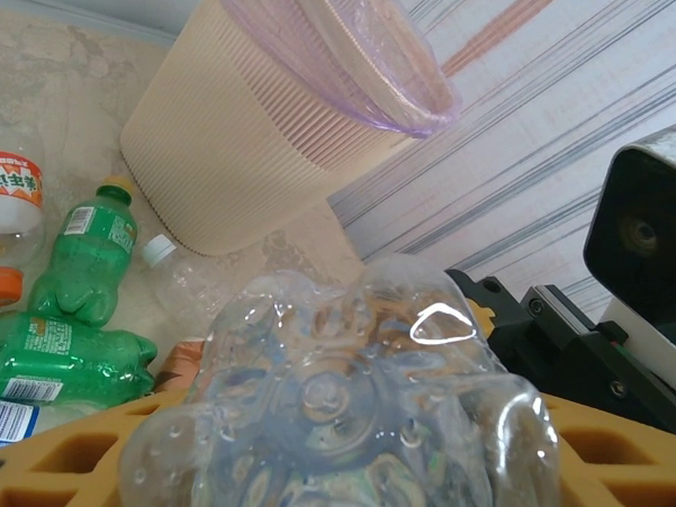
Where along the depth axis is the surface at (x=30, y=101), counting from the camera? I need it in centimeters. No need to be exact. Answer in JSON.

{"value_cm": 44}

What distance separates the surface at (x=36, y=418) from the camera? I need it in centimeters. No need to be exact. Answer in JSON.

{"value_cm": 27}

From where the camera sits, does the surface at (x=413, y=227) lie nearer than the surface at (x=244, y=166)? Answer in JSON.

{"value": false}

